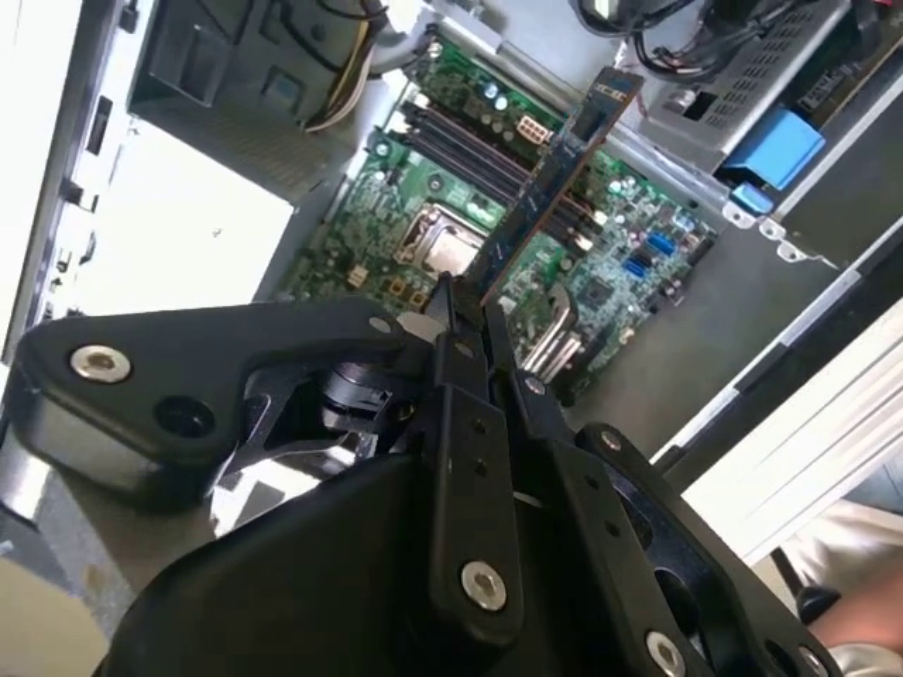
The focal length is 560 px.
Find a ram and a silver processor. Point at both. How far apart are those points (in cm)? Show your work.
Ram: pixel (558, 169), depth ≈ 15.5 cm
Silver processor: pixel (449, 240), depth ≈ 41.2 cm
Offset across the image ≈ 3.9 cm
Depth offset = 41.2 - 15.5 = 25.7 cm
Total distance = √(offset across the image² + depth offset²) = √(3.9² + 25.7²) = 26.0 cm
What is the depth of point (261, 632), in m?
0.055
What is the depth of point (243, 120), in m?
0.323
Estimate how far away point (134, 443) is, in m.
0.061
